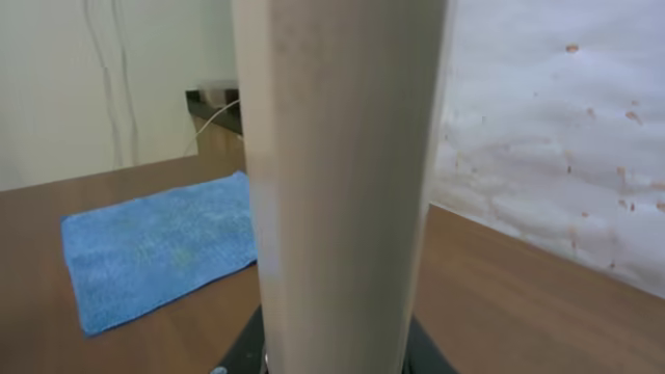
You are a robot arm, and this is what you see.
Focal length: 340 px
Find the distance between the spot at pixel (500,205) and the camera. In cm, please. ~48.4 cm
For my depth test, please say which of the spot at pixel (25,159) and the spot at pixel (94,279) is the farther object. the spot at pixel (25,159)
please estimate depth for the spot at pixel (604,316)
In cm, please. ~33.6 cm
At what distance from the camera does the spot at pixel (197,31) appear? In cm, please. ~144.0 cm
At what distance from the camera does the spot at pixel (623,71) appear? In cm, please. ~35.4 cm
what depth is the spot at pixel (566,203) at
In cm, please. ~41.8 cm
